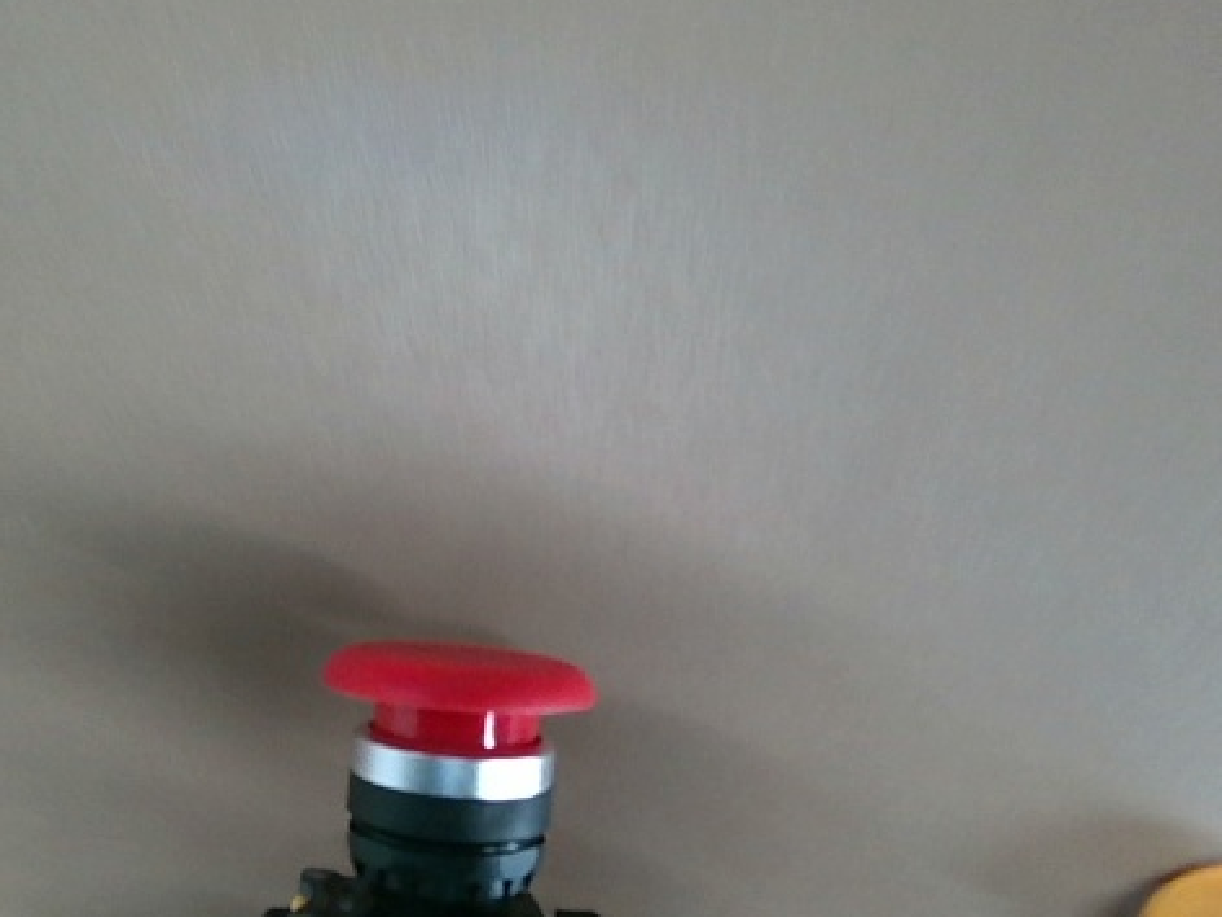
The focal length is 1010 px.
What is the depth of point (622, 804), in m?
0.187
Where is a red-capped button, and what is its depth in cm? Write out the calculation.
Position in the image: (449, 695)
Edges: (358, 699), (594, 699)
Span in the image = 594 - 358 = 236 px
True span ~ 3.5 cm
Depth = focal length * true span / span in the image = 1010 * 3.5 / 236 = 15.0 cm
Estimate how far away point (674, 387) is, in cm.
17.3
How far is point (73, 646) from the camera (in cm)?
17.7
